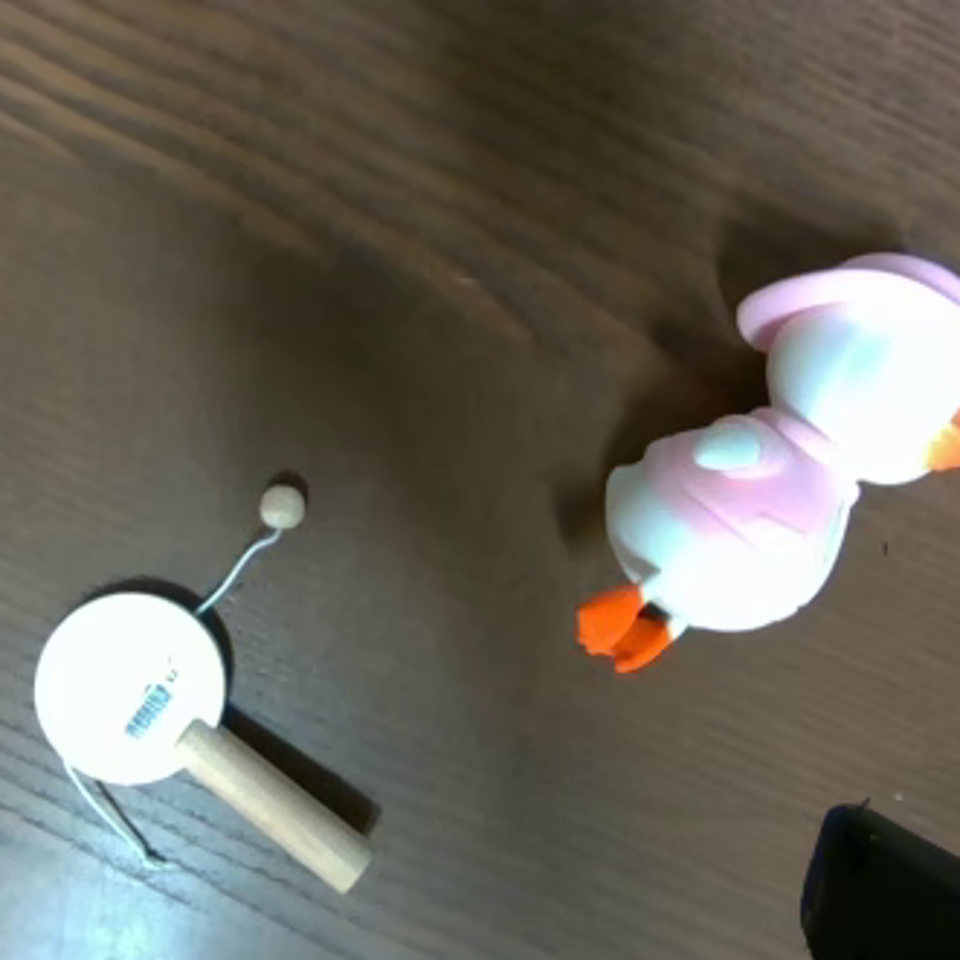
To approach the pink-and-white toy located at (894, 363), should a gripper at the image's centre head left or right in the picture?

right

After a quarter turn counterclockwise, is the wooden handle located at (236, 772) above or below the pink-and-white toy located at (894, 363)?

below

